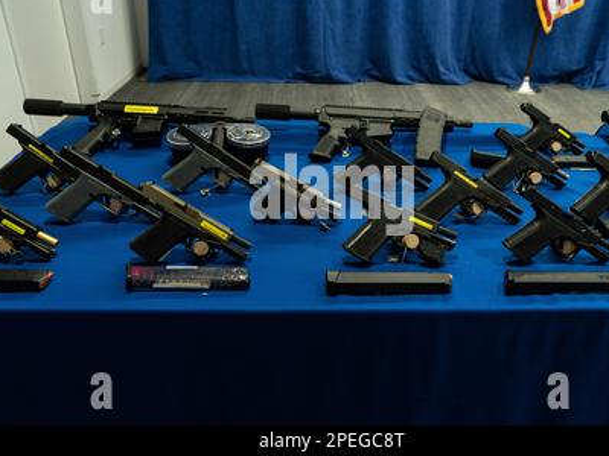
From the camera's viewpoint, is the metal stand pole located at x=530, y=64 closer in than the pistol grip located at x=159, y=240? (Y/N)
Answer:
N
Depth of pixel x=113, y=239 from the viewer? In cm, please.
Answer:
Depth: 136.1cm.
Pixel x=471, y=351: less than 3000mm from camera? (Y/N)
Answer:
Y
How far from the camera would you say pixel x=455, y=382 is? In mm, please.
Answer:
About 1300mm.
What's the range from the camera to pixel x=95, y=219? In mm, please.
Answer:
Approximately 1415mm.
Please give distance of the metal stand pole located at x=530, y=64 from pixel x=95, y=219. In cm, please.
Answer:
249.1cm or so.
